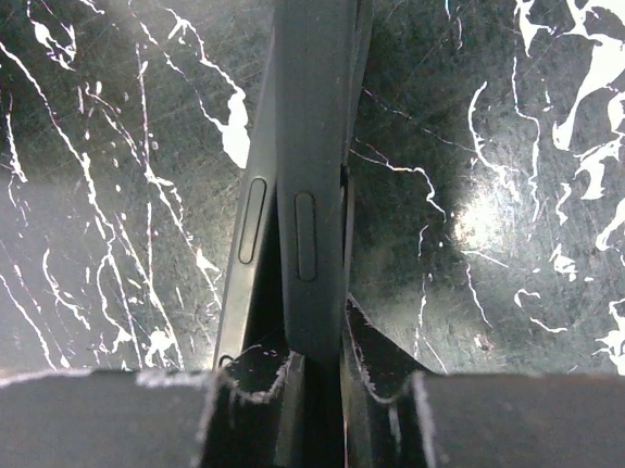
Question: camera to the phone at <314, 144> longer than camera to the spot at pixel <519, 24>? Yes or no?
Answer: no

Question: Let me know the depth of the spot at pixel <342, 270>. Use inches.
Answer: 3 inches

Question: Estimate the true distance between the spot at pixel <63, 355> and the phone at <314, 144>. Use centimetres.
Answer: 19 centimetres

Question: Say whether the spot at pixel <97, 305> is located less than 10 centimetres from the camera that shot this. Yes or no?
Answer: no

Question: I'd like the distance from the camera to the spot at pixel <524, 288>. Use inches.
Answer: 6 inches

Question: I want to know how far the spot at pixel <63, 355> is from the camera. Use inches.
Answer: 8 inches

